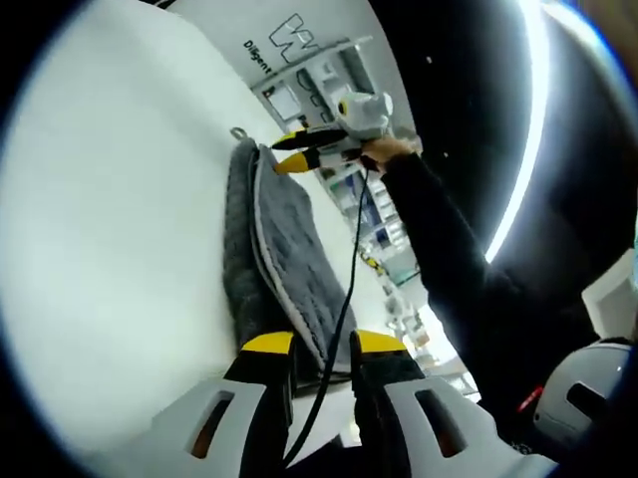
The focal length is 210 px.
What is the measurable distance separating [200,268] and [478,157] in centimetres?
334.8

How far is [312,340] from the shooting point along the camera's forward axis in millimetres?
119

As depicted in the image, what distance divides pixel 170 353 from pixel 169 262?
5.1 centimetres

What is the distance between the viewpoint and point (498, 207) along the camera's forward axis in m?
2.40

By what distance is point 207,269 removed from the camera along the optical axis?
0.13 m

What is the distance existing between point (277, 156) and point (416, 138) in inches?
111.01

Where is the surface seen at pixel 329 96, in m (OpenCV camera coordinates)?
(0.068, -1.472, 1.831)

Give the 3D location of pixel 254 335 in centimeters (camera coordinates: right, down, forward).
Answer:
(-4.0, 5.6, 10.9)

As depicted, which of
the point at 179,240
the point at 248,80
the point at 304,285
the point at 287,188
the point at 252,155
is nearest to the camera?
the point at 179,240

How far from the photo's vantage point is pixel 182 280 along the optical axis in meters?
0.10

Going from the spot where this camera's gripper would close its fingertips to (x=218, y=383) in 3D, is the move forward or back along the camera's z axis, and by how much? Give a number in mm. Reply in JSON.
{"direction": "back", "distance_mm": 69}

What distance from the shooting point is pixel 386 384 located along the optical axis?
64 mm

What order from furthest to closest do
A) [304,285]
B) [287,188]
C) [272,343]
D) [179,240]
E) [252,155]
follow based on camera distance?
[287,188] → [252,155] → [304,285] → [179,240] → [272,343]

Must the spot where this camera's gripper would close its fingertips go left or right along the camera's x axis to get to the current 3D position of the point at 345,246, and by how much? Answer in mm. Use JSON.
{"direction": "right", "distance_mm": 91}

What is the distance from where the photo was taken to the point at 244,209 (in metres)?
0.19

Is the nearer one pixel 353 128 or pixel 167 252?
pixel 167 252

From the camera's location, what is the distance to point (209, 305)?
0.11 meters

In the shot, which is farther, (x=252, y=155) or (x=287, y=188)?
(x=287, y=188)

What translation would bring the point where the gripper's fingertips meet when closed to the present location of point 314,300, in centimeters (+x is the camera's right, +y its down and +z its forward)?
(-0.5, 0.5, 5.9)

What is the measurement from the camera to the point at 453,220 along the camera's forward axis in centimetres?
28.5

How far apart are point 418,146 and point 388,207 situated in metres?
1.22

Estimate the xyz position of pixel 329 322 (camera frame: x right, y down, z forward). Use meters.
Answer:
(0.006, 0.078, 0.186)

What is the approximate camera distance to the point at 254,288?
12.9 centimetres

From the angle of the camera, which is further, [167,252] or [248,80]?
[248,80]

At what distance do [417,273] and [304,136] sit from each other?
224.8cm

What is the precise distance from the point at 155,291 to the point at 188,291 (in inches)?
0.94

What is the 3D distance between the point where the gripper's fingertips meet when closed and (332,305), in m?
0.10
